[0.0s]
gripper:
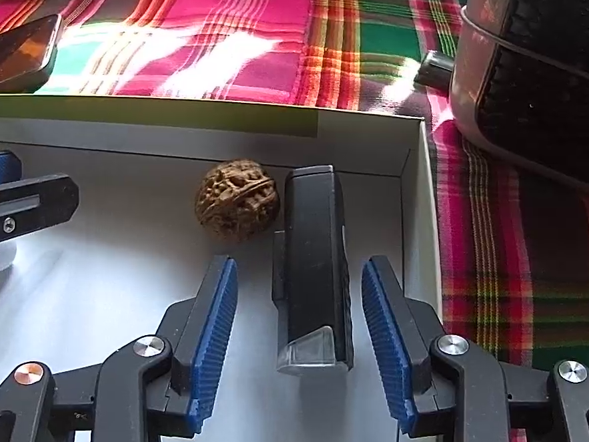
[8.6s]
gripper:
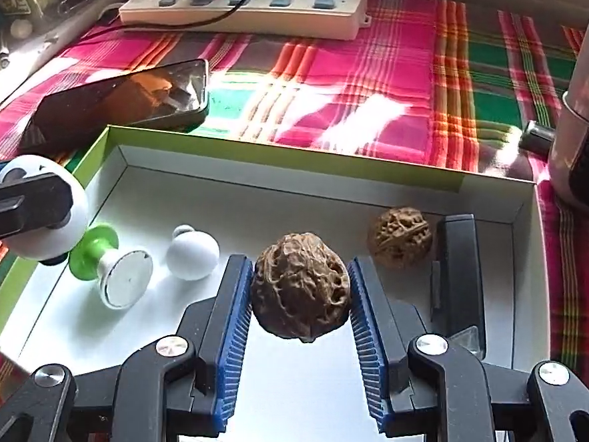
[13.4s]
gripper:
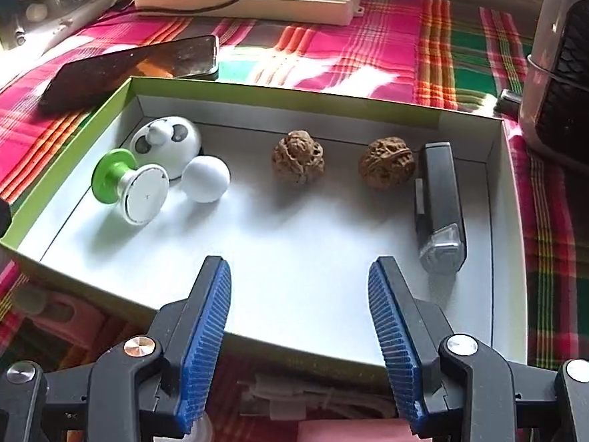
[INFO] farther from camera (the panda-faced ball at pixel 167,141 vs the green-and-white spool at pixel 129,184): panda-faced ball
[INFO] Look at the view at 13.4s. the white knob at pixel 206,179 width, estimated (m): 0.03
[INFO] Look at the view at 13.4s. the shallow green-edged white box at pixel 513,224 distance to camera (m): 0.17
